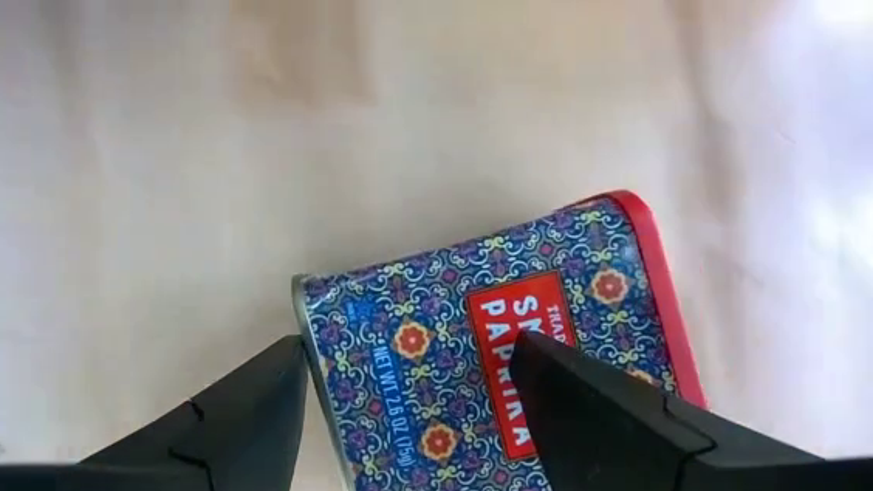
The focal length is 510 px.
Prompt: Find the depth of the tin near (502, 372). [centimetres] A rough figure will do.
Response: It's about 10 cm away.

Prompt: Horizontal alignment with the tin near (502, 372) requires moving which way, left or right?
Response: That's right.

